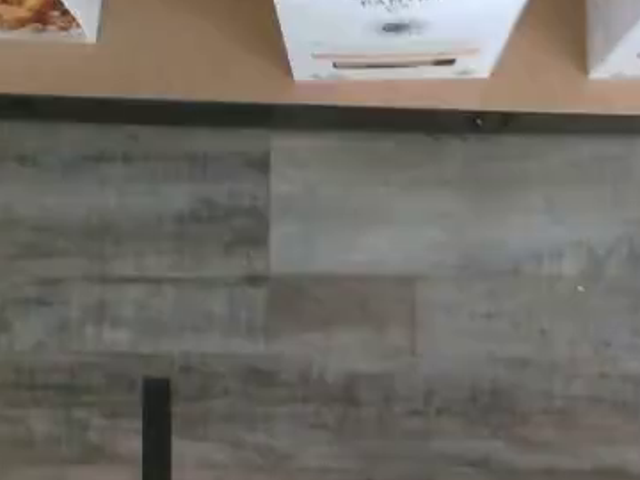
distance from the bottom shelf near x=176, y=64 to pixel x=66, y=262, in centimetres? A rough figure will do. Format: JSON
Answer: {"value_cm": 16}
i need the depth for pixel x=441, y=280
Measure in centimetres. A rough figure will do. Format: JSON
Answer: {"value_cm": 71}
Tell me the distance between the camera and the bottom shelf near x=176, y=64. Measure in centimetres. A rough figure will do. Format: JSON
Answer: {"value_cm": 65}
